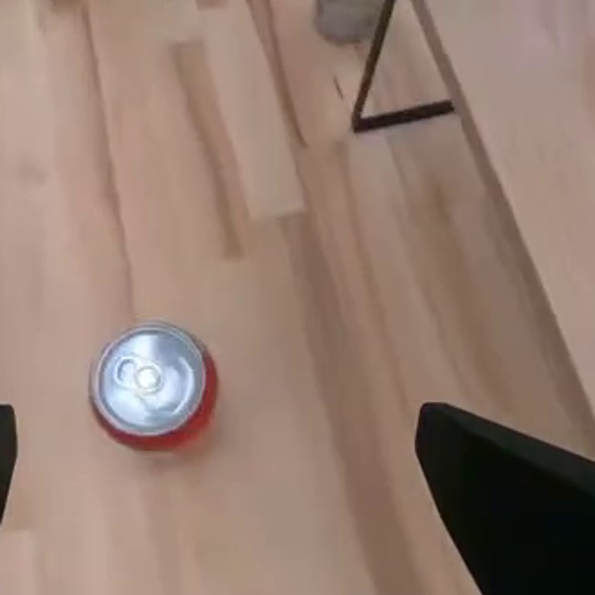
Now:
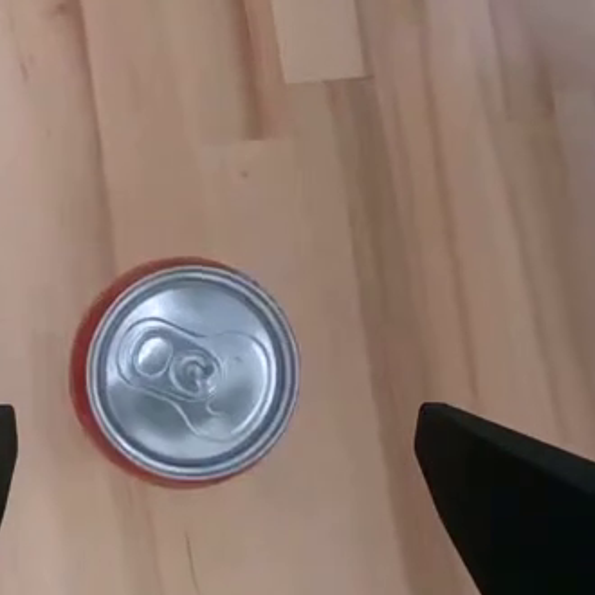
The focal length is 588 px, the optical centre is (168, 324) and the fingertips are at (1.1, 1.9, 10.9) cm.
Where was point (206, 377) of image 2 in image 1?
[155, 381]
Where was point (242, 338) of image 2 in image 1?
[175, 360]
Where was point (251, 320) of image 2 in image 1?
[181, 350]
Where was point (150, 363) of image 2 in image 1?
[126, 376]
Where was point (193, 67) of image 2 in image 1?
[189, 219]
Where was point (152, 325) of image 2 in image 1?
[127, 357]
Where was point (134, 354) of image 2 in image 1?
[117, 373]
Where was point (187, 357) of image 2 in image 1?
[144, 372]
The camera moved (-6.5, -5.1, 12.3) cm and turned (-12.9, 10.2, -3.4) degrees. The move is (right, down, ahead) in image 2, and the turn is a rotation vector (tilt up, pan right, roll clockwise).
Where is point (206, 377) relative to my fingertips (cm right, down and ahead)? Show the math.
In image 1: (155, 381)
Lens distortion: small
Without the rotation = (155, 381) rotated by (12.9, -10.2, 3.4) degrees = (49, 243)
Shift in x = 49 - 206 = -157 px
Pixels from centre = 49 - 168 = -119 px
Depth = (focal length * move right - pixels from centre * move ahead) / shift = (588 * (-6.5) - (-119) * 12.3) / (-157) = (-3822 - (-1463.7)) / (-157) = -2358.3 / (-157) = 15.0 cm
Right of the camera = (x - centre x) * depth / focal length = (206 - 168) * 15.0 / 588 = 1.0 cm
Down from the camera = (y - centre y) * depth / focal length = (377 - 324) * 15.0 / 588 = 1.4 cm
Offset = (right, down, depth) - fingertips = (1.0, 1.4, 15.0) - (1.1, 1.9, 10.9) = (-0.1, -0.5, 4.1) cm
If I closed now, would that point be between the fingertips? no
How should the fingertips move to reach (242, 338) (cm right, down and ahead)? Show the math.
In image 1: (175, 360)
Lens distortion: small
Without the rotation = (175, 360) rotated by (12.9, -10.2, 3.4) degrees = (70, 223)
Shift in x = 70 - 242 = -172 px
Pixels from centre = 70 - 168 = -98 px
Depth = (focal length * move right - pixels from centre * move ahead) / shift = (588 * (-6.5) - (-98) * 12.3) / (-172) = (-3822 - (-1205.4)) / (-172) = -2616.6 / (-172) = 15.2 cm
Right of the camera = (x - centre x) * depth / focal length = (242 - 168) * 15.2 / 588 = 1.9 cm
Down from the camera = (y - centre y) * depth / focal length = (338 - 324) * 15.2 / 588 = 0.4 cm
Offset = (right, down, depth) - fingertips = (1.9, 0.4, 15.2) - (1.1, 1.9, 10.9) = (0.8, -1.5, 4.3) cm
If I closed now, would that point be between the fingertips? no
